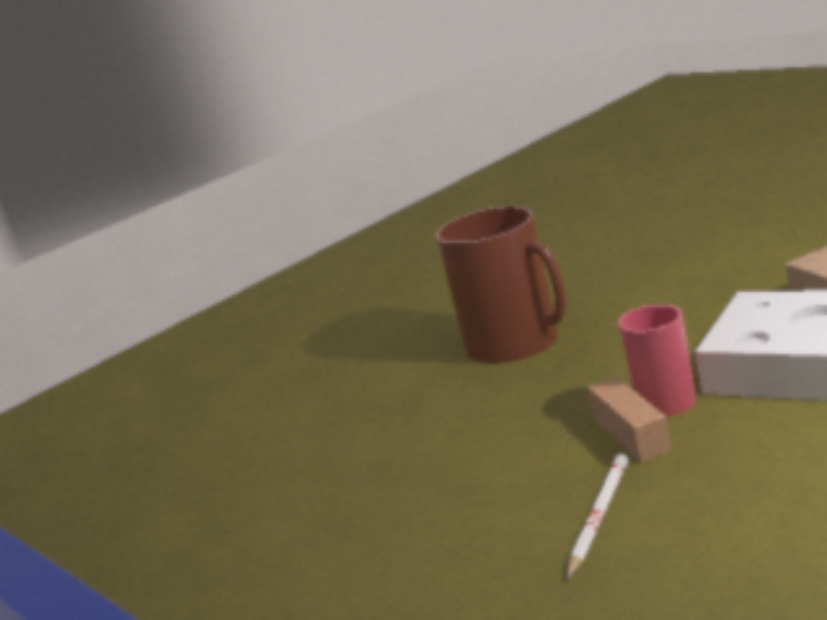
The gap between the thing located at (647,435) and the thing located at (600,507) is 0.8 cm.
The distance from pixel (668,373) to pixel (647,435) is 6.4 cm.
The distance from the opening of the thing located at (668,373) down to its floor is 6.7 cm.
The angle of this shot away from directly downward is 69 degrees.
